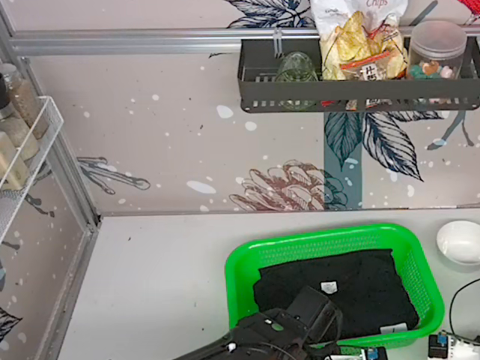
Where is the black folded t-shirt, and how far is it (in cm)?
(365, 294), 107.6 cm
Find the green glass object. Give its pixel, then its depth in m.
(297, 64), 0.916 m
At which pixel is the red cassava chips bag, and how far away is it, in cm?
(362, 35), 84.0 cm
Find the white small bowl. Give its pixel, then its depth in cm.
(466, 242), 113.0 cm
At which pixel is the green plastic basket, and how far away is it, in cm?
(243, 263), 103.1 cm
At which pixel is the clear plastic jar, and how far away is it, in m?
(438, 44), 0.839 m
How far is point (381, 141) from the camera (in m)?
1.178
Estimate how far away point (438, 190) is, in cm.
125.7
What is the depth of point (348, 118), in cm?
113.4
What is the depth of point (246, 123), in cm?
112.8
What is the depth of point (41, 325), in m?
1.110
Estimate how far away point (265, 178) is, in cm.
122.5
